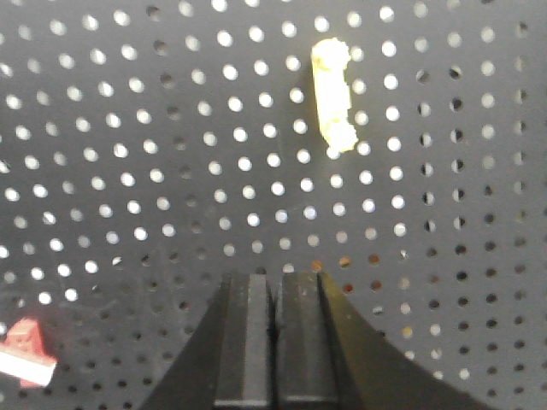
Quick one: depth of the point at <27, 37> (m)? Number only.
0.211

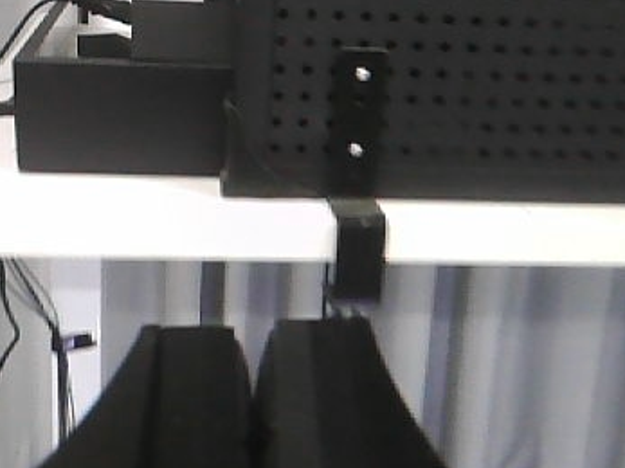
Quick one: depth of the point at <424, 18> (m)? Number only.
0.499

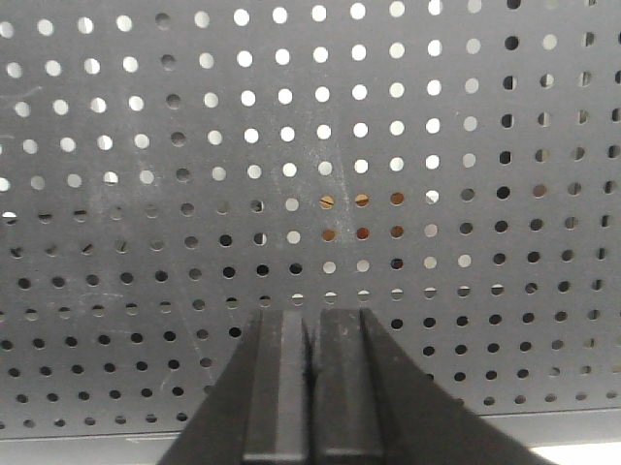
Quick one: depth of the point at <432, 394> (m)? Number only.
0.076

